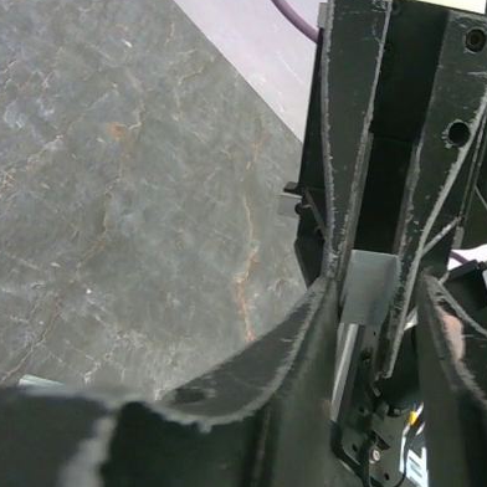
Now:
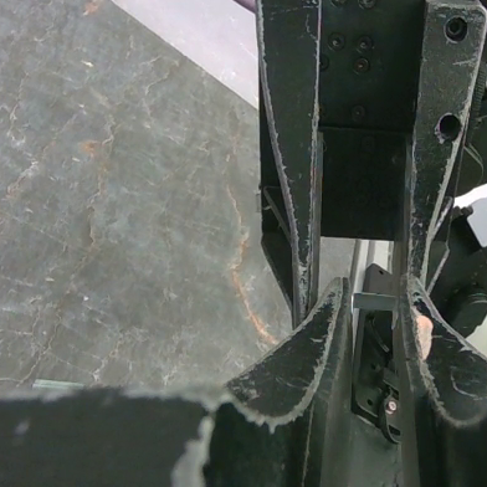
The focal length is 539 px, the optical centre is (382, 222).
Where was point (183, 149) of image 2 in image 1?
[206, 149]
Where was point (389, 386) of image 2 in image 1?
[376, 434]
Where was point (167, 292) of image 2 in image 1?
[170, 298]
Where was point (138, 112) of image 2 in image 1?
[168, 102]
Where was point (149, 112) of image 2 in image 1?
[179, 104]
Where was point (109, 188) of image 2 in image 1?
[130, 176]
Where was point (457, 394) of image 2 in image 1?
on the gripper
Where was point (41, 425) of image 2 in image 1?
on the gripper
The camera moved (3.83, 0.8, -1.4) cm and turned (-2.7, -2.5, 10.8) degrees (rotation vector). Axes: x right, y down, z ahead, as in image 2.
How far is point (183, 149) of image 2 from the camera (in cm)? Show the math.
Same point in image 1: (206, 149)
Lens distortion: small
Without the rotation = (206, 149) rotated by (2.7, 2.5, -10.8) degrees = (218, 156)
Disparity in x = 218 - 183 = 35 px
Pixels from centre = 218 - 382 = -164 px
Depth = (focal length * move right - pixels from centre * move ahead) / disparity = (539 * 3.83 - (-164) * (-1.4)) / 35 = (2064.37 - 229.6) / 35 = 1834.77 / 35 = 52.4 cm
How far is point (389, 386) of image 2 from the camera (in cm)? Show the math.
Same point in image 1: (376, 434)
Lens distortion: small
Without the rotation = (376, 434) rotated by (2.7, 2.5, -10.8) degrees = (436, 401)
Disparity in x = 436 - 389 = 47 px
Pixels from centre = 436 - 382 = 54 px
Depth = (focal length * move right - pixels from centre * move ahead) / disparity = (539 * 3.83 - 54 * (-1.4)) / 47 = (2064.37 - (-75.6)) / 47 = 2139.97 / 47 = 45.5 cm
